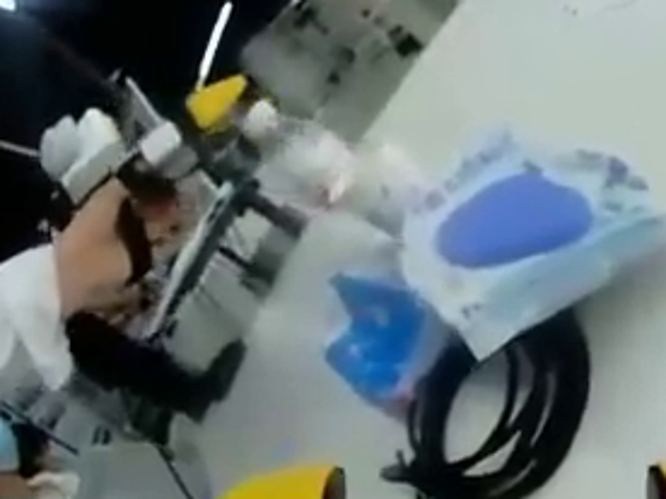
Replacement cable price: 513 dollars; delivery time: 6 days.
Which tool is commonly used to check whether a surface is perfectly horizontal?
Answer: A spirit level
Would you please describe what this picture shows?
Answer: The picture shows a tilted, blurry view of a pale surface bearing a light-blue and white packet with a purple-blue oval, a bright blue packet and a coil of black cable or tubing, with a person and equipment in the background.
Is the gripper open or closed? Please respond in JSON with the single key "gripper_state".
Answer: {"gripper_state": "open"}
camera distance: pixel (512, 49) less than the blue-and-white packet near (529, 230)? Write 1 for yes and 0 for no.
Answer: 0
I want to know how far pixel (343, 75) is from the camera. Measure in centimetres.
Answer: about 498.6 centimetres
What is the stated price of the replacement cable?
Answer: 513 dollars
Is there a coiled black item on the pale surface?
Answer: Yes, a coiled black item is on the surface.
